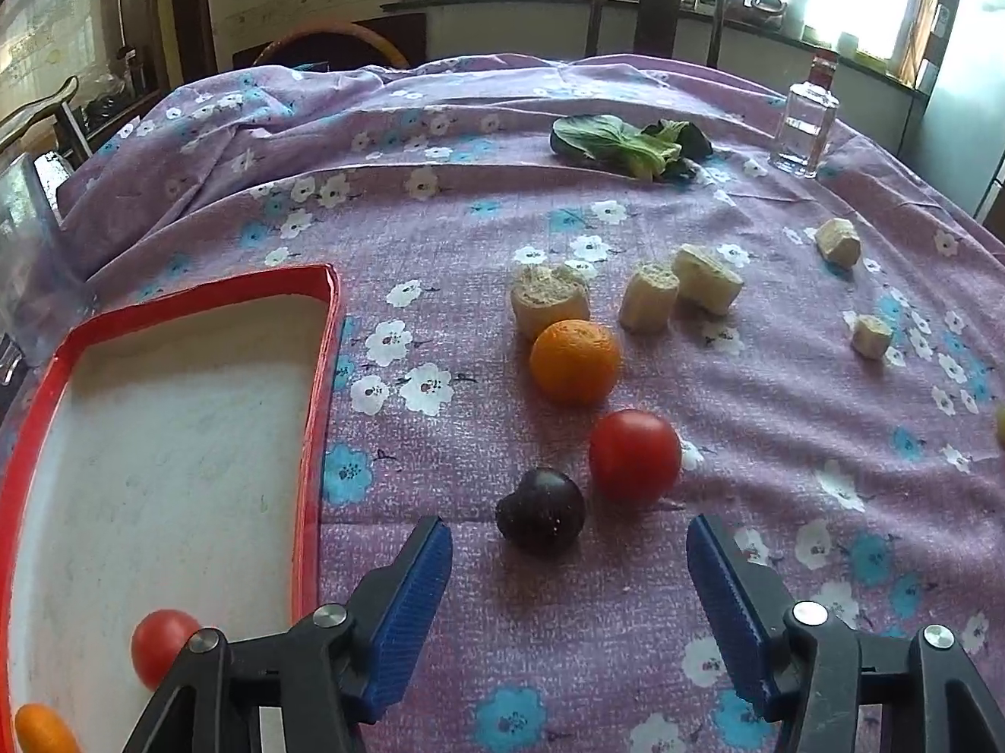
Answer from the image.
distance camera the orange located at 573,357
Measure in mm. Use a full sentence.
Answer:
In camera coordinates, the orange located at 573,357 has a depth of 173 millimeters.
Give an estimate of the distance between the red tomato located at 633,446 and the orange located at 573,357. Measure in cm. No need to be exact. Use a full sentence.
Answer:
The estimated distance from the orange located at 573,357 to the red tomato located at 633,446 is 4 centimeters.
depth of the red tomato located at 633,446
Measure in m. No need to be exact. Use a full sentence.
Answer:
The z-distance from the camera to the red tomato located at 633,446 is 0.15 meters.
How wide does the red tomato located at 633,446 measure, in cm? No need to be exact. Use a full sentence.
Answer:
A gripper closing on the red tomato located at 633,446 needs an opening of about 3 centimeters.
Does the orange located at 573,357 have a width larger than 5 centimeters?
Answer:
No
